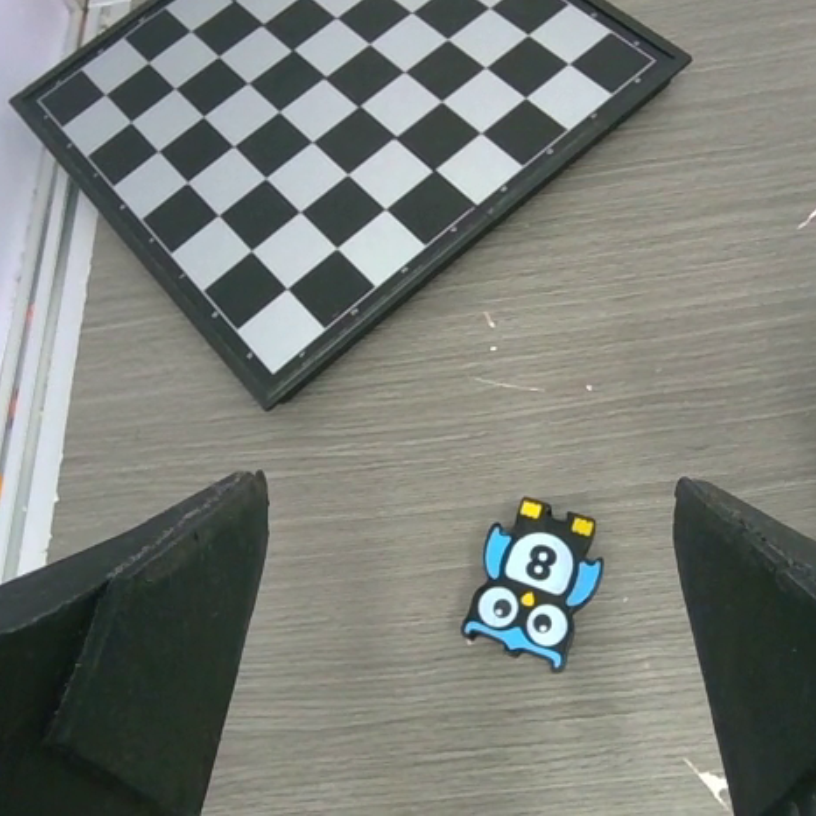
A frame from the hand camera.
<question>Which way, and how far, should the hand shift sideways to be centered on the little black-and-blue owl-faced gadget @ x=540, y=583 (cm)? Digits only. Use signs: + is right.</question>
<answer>2.9</answer>
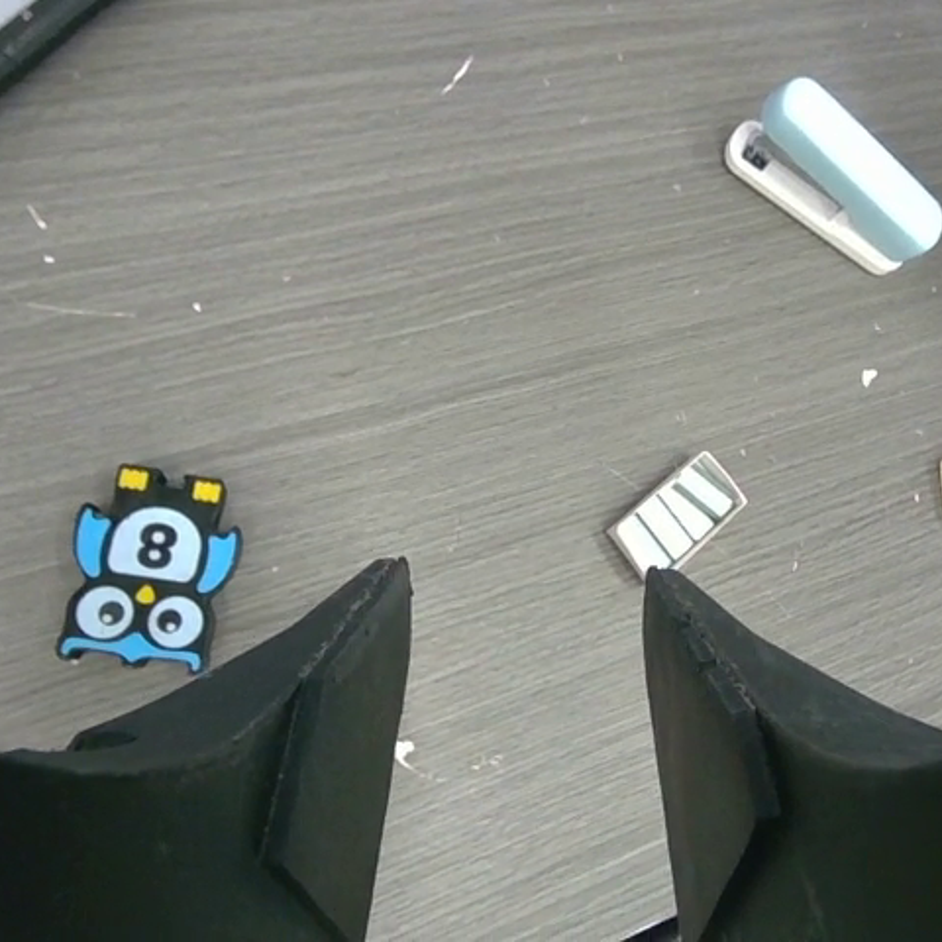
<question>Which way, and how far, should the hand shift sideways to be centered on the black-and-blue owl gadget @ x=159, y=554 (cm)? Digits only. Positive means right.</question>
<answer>-12.9</answer>
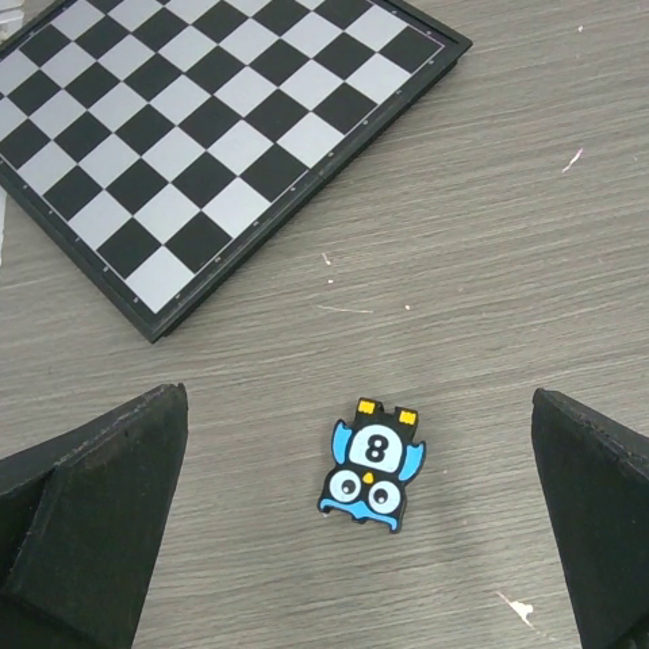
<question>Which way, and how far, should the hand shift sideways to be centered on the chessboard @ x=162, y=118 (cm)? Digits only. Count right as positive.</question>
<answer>-15.0</answer>
